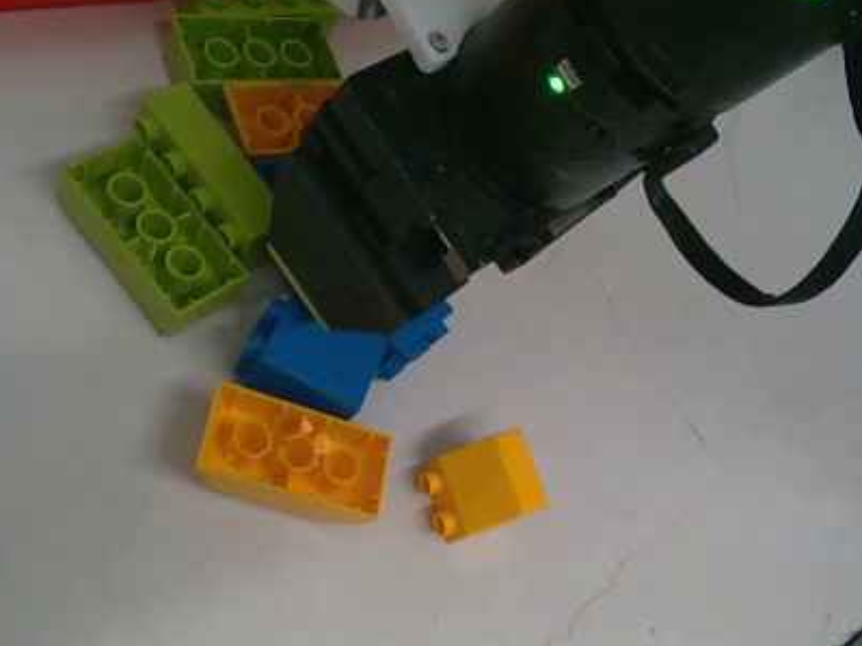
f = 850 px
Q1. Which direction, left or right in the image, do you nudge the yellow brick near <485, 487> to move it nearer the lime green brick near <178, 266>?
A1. Left

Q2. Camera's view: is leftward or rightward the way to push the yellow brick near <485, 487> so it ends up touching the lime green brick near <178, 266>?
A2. Leftward

